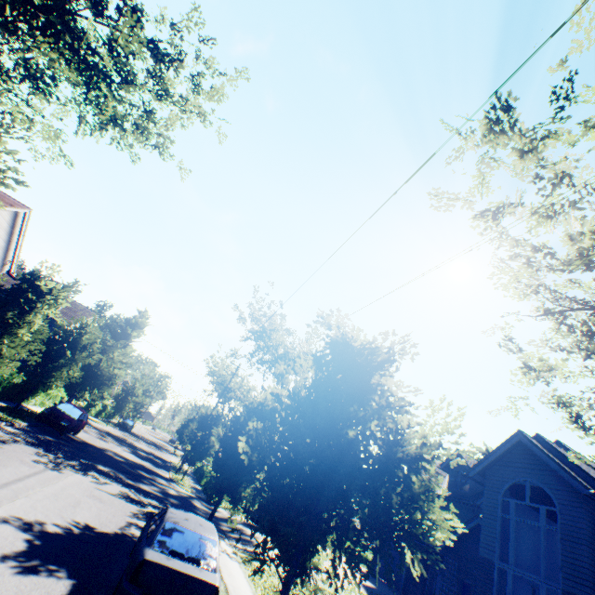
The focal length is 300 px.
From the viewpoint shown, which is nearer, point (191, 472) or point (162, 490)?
point (162, 490)

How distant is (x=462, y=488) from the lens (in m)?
29.8

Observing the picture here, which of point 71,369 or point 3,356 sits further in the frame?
point 71,369

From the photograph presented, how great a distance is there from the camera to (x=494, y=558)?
12578 mm

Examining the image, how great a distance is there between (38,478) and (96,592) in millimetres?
6274

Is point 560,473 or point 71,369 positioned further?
point 71,369

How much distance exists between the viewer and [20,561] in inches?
225

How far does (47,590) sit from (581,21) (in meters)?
13.6

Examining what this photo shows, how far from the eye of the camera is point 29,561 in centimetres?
587

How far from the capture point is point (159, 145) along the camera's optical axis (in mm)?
12531

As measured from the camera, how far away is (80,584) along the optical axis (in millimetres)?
6016

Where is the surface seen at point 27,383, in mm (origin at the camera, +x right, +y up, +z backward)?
(-14965, -4765, -16484)

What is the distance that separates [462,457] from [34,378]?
1157 inches

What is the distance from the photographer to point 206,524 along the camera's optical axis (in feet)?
24.4

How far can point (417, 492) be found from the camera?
213 inches

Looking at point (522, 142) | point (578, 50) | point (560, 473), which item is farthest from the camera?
point (560, 473)

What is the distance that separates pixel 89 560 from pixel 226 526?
1350cm

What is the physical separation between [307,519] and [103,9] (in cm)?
1719

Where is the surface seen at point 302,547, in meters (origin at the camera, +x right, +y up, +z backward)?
(0.09, -4.41, -5.25)

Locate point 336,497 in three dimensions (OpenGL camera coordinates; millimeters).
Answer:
(680, -3530, -5242)

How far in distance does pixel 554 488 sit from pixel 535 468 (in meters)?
1.02

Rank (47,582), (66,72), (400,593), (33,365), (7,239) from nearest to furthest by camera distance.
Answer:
1. (47,582)
2. (66,72)
3. (33,365)
4. (400,593)
5. (7,239)

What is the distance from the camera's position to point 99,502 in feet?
36.1
